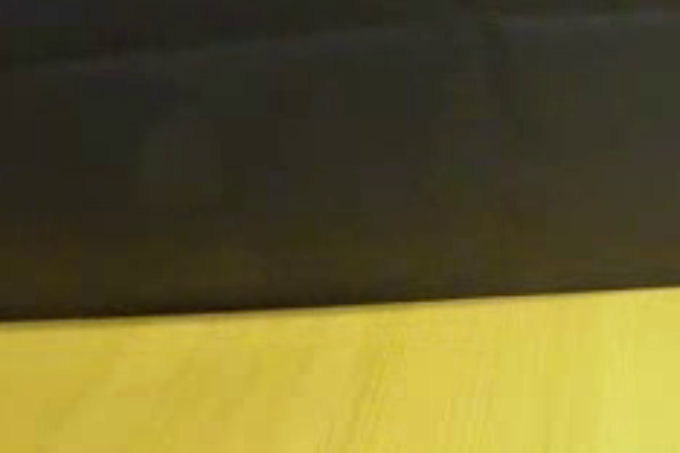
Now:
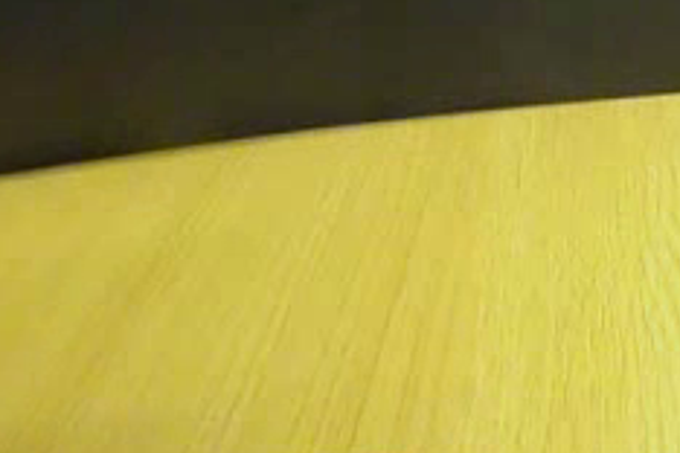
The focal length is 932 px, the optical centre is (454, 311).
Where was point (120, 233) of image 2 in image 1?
[312, 384]
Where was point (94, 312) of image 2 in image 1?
out of view
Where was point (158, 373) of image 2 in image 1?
out of view
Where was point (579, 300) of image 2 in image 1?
out of view
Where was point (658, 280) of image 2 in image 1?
out of view
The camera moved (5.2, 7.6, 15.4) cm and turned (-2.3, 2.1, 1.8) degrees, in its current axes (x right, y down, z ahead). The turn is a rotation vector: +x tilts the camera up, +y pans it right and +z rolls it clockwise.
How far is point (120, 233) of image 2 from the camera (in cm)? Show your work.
Same point in image 1: (312, 384)
Lens distortion: too large to triangulate
Depth: about 43.8 cm
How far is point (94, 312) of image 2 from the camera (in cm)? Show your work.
Same point in image 1: out of view, so can't triangulate
Depth: about 37.7 cm
